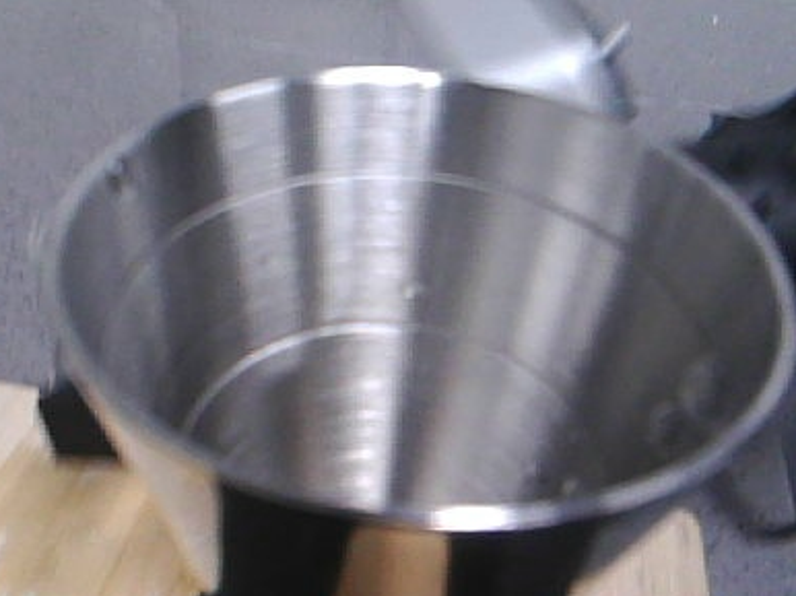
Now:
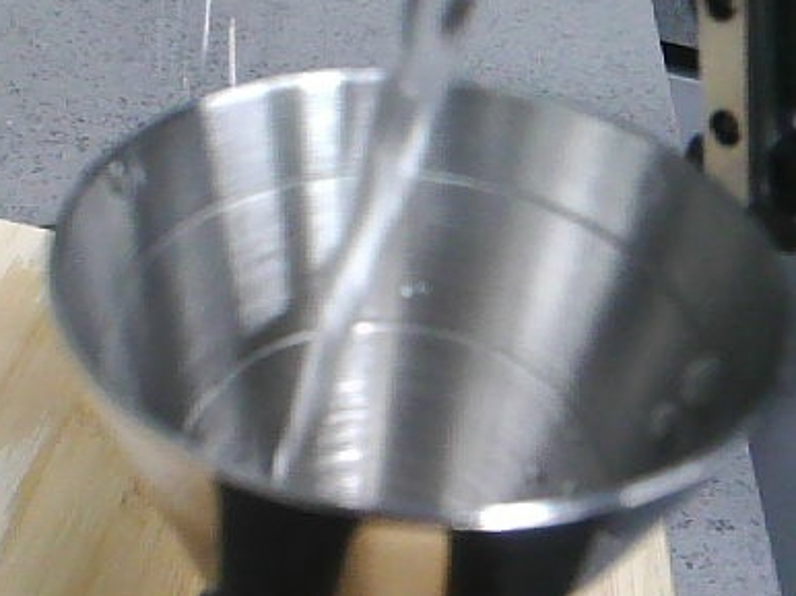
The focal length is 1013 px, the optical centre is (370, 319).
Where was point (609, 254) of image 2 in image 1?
moved
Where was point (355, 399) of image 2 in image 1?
moved
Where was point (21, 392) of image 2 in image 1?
[135, 562]
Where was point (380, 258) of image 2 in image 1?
moved
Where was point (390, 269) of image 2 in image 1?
moved
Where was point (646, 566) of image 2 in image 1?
out of view
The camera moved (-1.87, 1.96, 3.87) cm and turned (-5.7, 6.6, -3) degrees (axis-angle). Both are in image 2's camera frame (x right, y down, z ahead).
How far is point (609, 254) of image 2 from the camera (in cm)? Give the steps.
In image 1: it moved, so can't triangulate
Depth by eye: about 9.2 cm
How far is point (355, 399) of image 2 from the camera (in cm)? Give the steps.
In image 1: it moved, so can't triangulate
Depth by eye: about 11.1 cm
